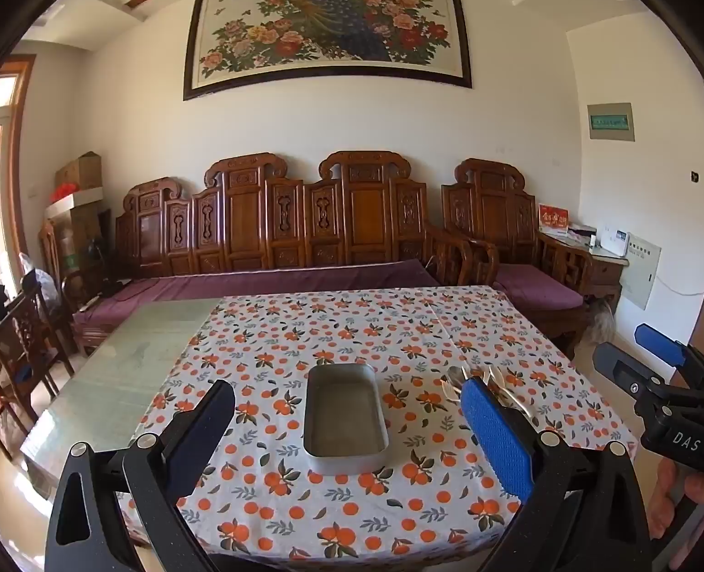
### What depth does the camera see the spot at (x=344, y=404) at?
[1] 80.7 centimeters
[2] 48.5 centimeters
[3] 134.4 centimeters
2

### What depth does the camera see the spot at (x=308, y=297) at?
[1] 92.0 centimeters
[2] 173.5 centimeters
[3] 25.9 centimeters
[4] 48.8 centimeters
1

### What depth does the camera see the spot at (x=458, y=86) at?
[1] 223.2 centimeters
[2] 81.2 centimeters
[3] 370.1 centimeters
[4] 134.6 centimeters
4

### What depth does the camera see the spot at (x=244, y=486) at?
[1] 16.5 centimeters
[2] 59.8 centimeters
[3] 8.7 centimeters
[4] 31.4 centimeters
4

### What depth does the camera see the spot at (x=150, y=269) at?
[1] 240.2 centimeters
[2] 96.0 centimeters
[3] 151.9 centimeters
3

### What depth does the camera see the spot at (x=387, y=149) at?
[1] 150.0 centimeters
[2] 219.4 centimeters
1

